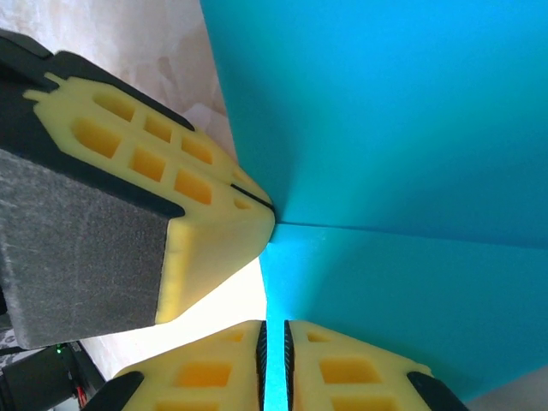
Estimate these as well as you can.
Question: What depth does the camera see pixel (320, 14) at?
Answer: 0.078 m

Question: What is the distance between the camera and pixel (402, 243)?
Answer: 0.077 m

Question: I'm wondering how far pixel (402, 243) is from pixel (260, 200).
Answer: 0.042 m

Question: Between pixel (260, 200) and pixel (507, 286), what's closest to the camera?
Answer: Pixel (507, 286)

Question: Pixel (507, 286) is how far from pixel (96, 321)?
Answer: 0.090 m

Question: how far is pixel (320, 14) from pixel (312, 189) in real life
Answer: 0.042 m

